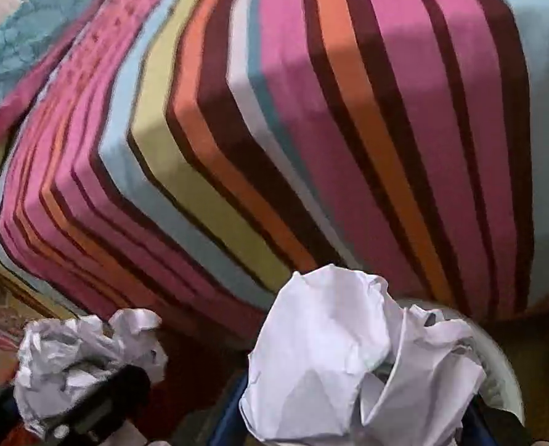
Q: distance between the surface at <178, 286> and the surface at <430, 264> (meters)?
0.231 metres
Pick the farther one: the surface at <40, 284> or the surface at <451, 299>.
The surface at <40, 284>
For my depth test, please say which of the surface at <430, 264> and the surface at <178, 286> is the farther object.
The surface at <178, 286>
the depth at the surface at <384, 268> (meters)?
0.291 metres
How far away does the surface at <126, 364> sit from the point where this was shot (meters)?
0.140 metres
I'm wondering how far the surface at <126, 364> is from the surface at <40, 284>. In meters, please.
0.347 metres
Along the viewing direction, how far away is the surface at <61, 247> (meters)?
0.330 metres
